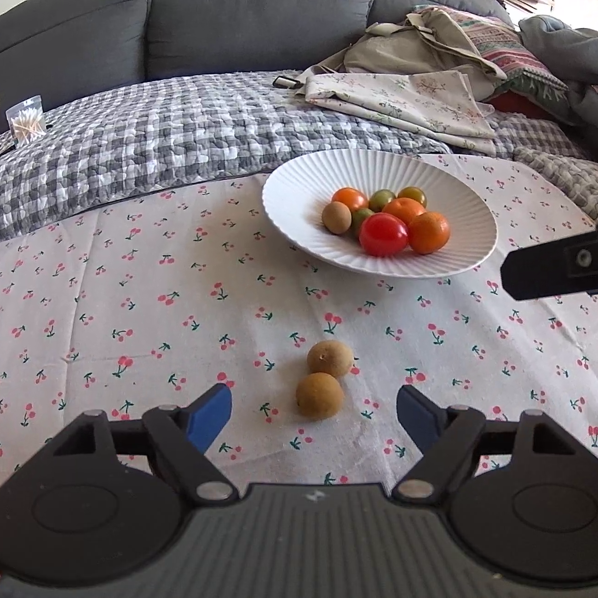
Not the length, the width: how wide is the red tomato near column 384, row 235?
I'd put it at 38 millimeters.
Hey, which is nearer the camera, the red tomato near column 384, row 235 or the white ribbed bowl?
The red tomato sits closer.
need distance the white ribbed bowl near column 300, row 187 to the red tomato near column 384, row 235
Approximately 112 millimeters.
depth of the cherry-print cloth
About 249 millimeters.
